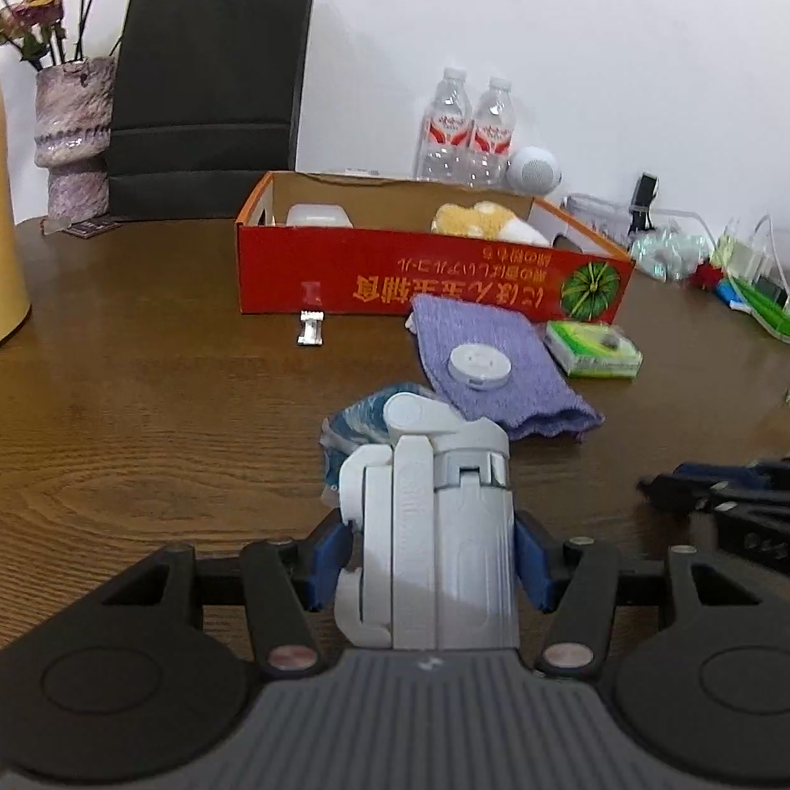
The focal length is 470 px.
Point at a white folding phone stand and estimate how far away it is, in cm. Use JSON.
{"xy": [430, 502], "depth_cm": 13.1}
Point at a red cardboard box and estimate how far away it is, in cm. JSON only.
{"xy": [371, 266], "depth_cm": 32.3}
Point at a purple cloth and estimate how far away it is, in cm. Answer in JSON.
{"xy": [535, 400], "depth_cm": 27.7}
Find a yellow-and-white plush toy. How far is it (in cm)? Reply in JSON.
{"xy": [486, 220], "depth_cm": 47.0}
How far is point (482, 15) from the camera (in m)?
0.500
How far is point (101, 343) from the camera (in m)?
0.270
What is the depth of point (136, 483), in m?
0.189
